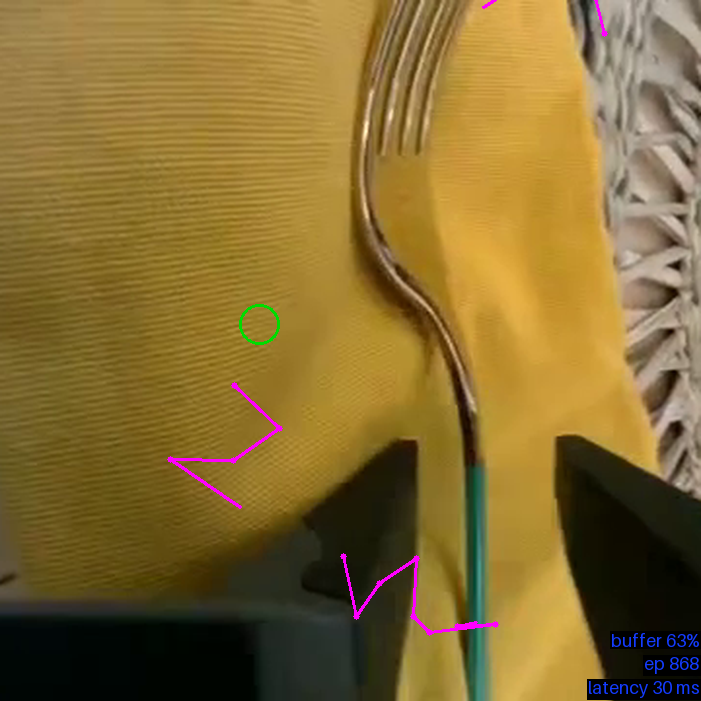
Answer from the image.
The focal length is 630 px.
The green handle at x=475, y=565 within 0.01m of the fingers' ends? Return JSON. {"value": false}
